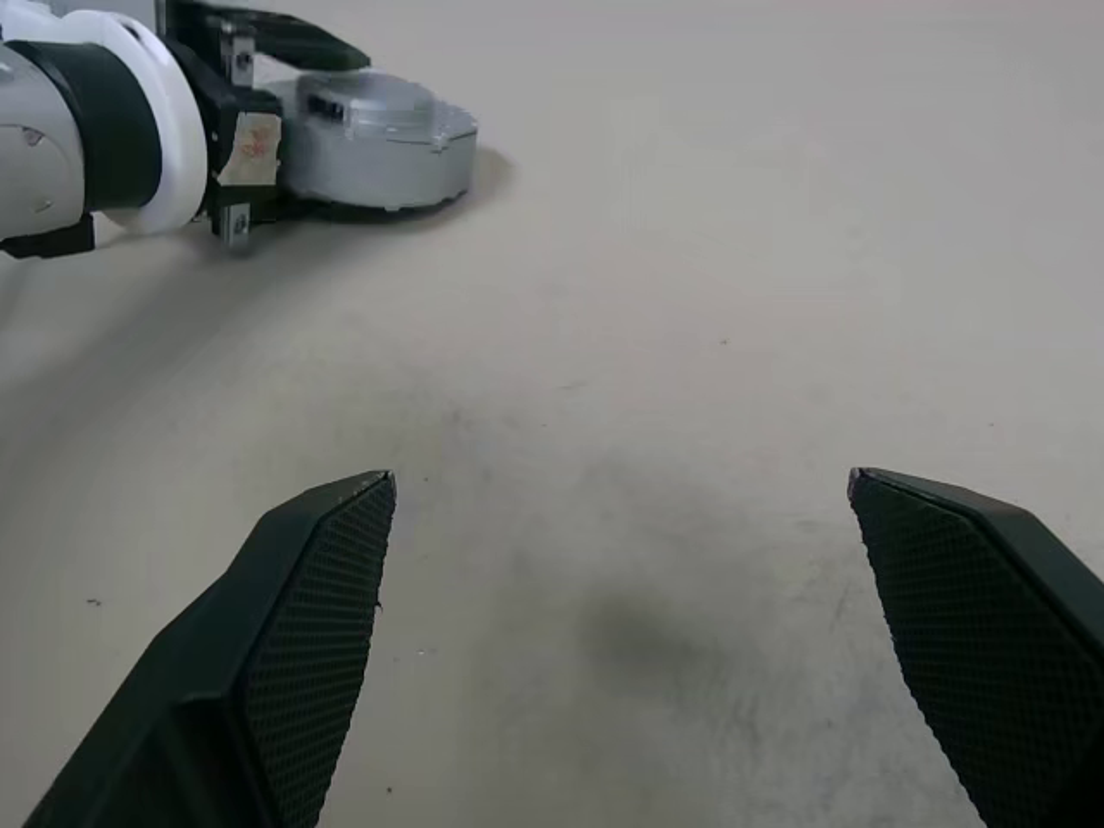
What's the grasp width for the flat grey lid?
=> 7.2 cm
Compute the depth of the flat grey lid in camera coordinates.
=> 24.9 cm
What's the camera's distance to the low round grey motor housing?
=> 26.1 cm
